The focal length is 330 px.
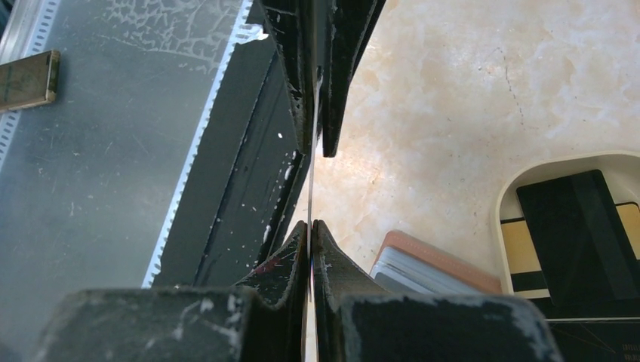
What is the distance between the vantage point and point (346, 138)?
30.5cm

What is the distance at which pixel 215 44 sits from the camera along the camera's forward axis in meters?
0.368

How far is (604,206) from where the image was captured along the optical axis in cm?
21.8

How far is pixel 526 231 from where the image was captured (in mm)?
233

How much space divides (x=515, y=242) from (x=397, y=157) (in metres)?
0.111

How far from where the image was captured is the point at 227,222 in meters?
0.337

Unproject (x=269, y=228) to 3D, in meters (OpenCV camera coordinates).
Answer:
(-0.050, 0.044, 0.321)

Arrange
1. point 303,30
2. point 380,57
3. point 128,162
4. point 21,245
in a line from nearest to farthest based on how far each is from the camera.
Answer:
point 303,30, point 380,57, point 128,162, point 21,245

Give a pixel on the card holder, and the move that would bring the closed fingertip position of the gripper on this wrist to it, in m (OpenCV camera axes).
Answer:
(430, 264), offset (0.091, 0.043, 0.107)

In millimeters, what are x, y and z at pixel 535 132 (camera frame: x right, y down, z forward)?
(165, -39, 249)

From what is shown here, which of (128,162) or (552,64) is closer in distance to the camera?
(552,64)

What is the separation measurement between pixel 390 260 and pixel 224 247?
0.567ft

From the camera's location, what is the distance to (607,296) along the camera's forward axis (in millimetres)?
212

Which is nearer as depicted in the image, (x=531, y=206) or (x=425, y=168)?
(x=531, y=206)

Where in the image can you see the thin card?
[310,188]

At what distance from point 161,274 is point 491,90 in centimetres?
36.9

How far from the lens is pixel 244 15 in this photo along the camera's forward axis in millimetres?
358

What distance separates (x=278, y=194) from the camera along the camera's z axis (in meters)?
0.321

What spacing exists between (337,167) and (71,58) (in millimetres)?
438
